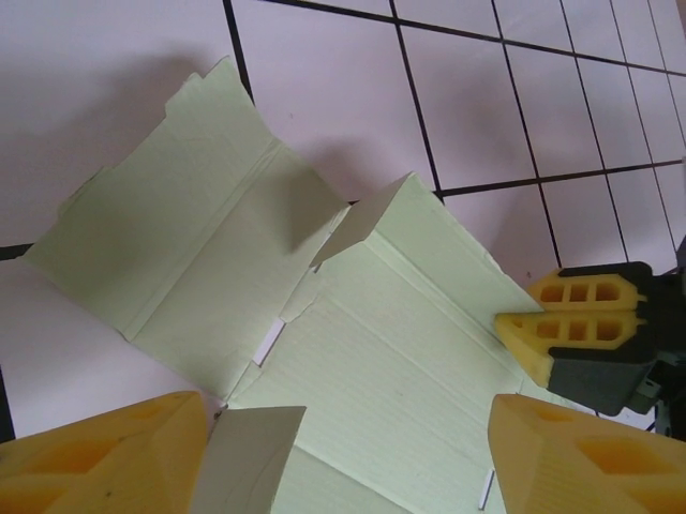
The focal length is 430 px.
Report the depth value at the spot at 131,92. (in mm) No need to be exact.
about 153mm
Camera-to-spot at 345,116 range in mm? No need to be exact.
about 206mm
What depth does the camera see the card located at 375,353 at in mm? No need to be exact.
about 194mm
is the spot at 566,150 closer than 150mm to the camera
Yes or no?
no
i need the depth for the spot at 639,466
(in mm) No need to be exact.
about 69mm
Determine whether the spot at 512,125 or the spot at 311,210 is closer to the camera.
the spot at 311,210
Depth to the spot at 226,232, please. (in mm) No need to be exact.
about 165mm
